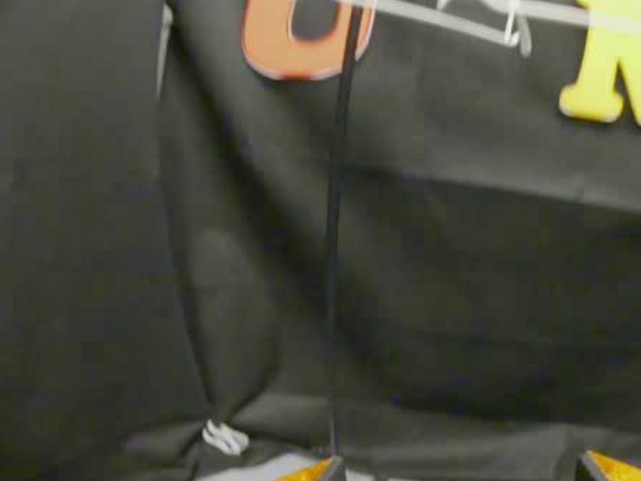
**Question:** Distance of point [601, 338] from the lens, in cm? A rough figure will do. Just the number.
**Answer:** 68

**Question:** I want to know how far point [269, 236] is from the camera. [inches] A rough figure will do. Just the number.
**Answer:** 35

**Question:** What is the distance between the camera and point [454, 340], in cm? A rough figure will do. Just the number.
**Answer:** 79

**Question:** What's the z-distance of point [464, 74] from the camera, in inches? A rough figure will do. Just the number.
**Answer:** 26

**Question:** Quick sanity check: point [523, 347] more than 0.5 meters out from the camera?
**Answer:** Yes

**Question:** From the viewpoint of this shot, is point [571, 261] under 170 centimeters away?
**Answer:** Yes

